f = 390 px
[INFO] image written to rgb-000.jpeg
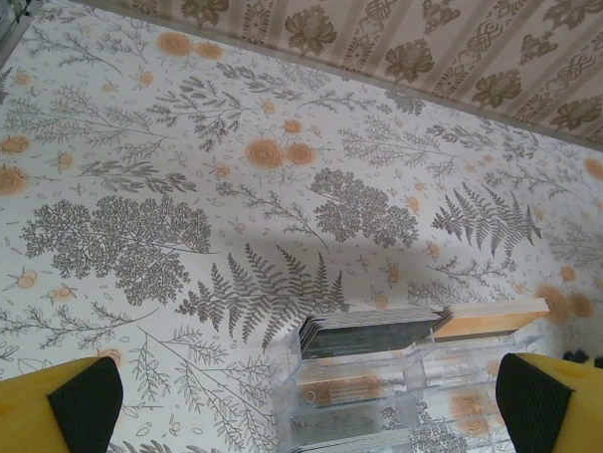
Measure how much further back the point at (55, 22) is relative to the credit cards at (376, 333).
That's about 180 millimetres.
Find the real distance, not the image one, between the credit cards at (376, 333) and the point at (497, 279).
That's roughly 249 millimetres.
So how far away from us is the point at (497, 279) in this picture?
I'd say 433 millimetres.
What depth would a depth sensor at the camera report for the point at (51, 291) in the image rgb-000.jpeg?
309 millimetres, roughly.
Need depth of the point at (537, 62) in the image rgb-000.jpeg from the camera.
I'd estimate 515 millimetres.
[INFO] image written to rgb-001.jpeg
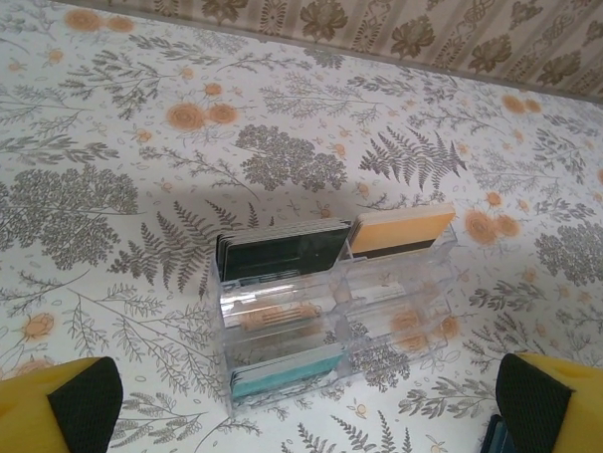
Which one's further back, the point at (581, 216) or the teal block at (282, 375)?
The point at (581, 216) is farther.
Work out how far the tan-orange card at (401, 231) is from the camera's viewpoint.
Approximately 295 millimetres.
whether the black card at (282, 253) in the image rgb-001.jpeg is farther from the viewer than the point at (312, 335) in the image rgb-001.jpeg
Nope
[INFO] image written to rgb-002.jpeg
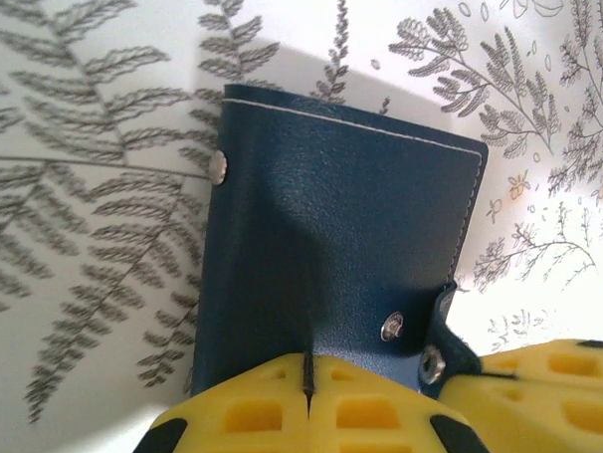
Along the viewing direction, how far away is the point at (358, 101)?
About 102 millimetres from the camera.
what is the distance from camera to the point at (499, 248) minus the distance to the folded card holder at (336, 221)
About 76 millimetres further away.
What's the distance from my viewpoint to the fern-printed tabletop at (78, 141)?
Depth: 68 millimetres.
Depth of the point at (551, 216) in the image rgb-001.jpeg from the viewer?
Looks like 510 millimetres.
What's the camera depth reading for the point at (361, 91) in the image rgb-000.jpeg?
I'd estimate 513 millimetres.
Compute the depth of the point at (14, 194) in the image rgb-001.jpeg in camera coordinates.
340 millimetres.
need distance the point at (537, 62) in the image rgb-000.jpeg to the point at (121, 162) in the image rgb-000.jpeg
Best guess: 532 millimetres.
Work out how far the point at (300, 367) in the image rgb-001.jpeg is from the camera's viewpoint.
Estimated at 282 millimetres.
